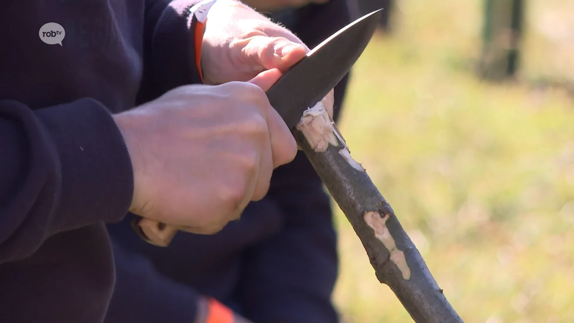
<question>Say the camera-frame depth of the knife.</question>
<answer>~0.725 m</answer>
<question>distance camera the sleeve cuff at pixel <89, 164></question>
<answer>~0.643 m</answer>
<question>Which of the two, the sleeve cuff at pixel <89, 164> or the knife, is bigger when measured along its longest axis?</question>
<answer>the knife</answer>
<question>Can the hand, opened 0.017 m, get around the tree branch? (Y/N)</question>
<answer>N</answer>
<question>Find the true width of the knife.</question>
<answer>~0.029 m</answer>
